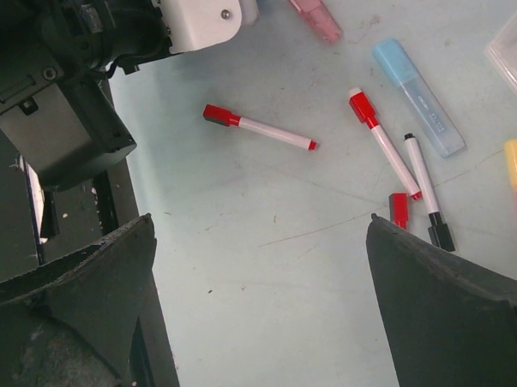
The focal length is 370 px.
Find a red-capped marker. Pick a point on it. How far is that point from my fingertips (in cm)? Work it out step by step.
Where the fingertips would meet: at (259, 223), depth ~ 14.9 cm
Red-capped marker: at (216, 115), depth ~ 33.3 cm
Forward = object depth - fingertip depth = 33.3 - 14.9 = 18.4 cm
Right of the fingertips ~ -4.1 cm
Down from the fingertips ~ -7.7 cm
Total distance = sqrt(forward**2 + right**2 + down**2) = sqrt(18.4**2 + (-4.1)**2 + (-7.7)**2) = 20.4 cm
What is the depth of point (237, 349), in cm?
29.7
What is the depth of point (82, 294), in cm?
8.8
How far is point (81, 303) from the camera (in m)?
0.088
